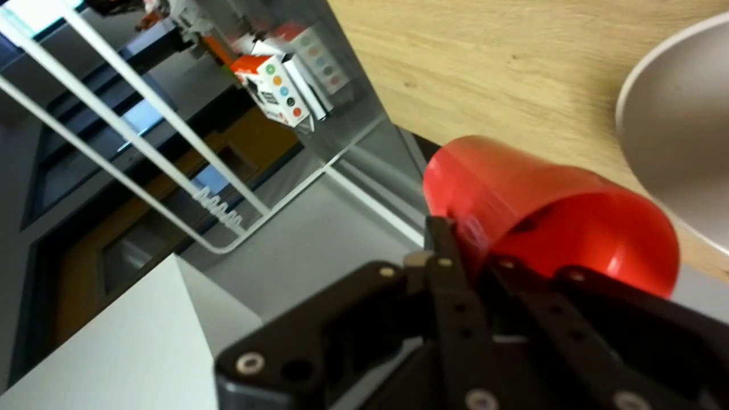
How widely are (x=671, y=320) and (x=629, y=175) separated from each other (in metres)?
0.32

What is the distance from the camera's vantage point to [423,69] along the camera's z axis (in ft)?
1.64

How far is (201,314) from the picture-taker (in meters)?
0.78

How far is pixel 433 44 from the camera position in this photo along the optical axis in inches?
17.51

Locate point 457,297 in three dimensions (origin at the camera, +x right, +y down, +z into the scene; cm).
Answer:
(2.2, 2.2, 10.1)

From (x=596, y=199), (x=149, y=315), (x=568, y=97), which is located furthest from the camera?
(x=149, y=315)

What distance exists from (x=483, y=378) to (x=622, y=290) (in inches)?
2.49

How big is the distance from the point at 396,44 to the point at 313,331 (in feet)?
1.54

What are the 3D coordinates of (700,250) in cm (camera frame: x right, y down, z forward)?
(30.0, 4.0, 37.6)

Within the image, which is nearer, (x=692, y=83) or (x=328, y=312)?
(x=328, y=312)

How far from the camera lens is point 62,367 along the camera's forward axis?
889mm

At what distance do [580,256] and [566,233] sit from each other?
0.037ft

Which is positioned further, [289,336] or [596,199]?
[596,199]

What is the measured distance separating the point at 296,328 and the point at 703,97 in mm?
254

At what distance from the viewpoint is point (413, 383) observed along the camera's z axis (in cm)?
8.3

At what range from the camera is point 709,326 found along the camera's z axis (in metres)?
0.10

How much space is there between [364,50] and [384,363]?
0.54 metres

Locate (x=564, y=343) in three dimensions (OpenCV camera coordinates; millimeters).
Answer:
(41, 28, 86)

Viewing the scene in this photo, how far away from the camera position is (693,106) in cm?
23.0

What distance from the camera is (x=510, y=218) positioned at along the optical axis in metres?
0.13

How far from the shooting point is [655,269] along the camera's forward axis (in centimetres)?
15.2

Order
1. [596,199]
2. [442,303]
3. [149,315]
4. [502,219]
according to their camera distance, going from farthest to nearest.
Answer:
1. [149,315]
2. [596,199]
3. [502,219]
4. [442,303]

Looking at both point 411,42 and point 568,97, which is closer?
point 568,97
